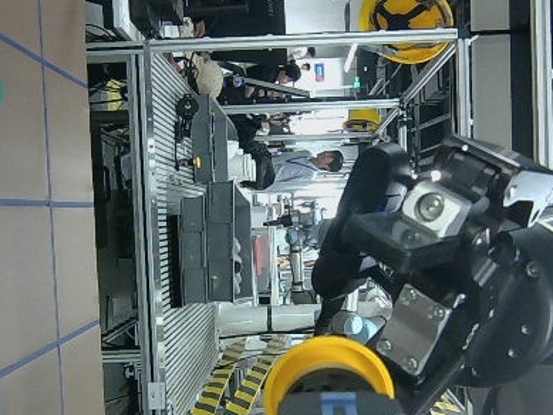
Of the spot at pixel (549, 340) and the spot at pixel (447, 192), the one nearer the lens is the spot at pixel (447, 192).
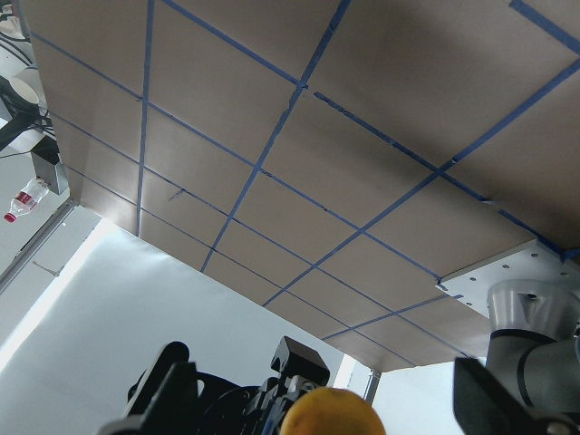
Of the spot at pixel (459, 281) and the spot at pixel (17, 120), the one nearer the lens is the spot at pixel (459, 281).
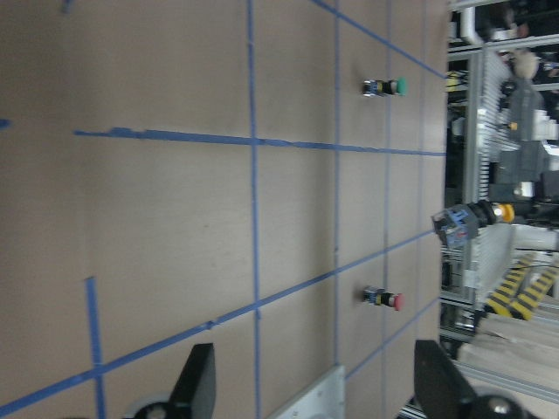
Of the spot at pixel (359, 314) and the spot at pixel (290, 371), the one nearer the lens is the spot at pixel (290, 371).
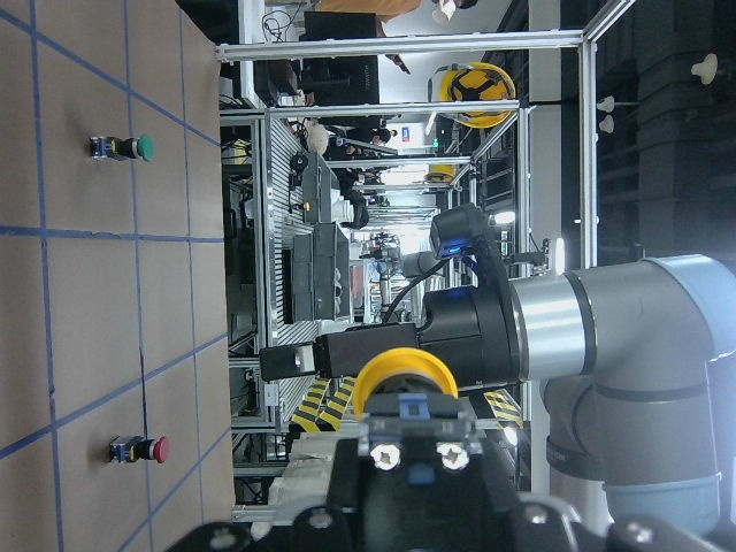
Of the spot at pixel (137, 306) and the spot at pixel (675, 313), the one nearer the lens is the spot at pixel (675, 313).
